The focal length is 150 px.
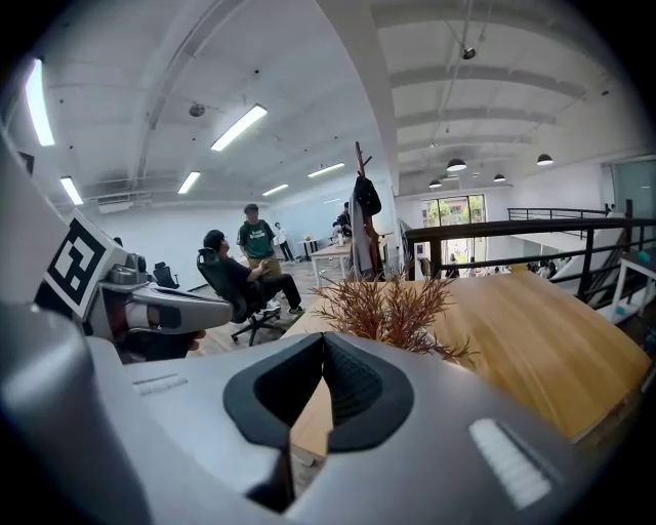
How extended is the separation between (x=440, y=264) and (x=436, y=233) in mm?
193

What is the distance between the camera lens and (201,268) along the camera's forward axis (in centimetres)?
125.4

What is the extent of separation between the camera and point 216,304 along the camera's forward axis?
0.13 m

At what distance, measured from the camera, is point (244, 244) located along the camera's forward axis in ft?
6.70

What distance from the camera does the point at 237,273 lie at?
1380 millimetres

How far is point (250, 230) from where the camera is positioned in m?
2.01

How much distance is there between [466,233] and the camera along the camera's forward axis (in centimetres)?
68.2

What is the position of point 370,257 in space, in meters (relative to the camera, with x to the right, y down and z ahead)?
(0.323, 0.004, 1.149)

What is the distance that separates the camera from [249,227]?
2.01 metres

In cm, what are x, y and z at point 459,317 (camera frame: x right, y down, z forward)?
(43.9, 20.0, 40.6)

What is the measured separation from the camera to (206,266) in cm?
124.4

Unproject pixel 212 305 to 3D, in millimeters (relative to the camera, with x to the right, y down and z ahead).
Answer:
(-112, 46, 127)

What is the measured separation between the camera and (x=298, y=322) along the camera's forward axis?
1.952 ft
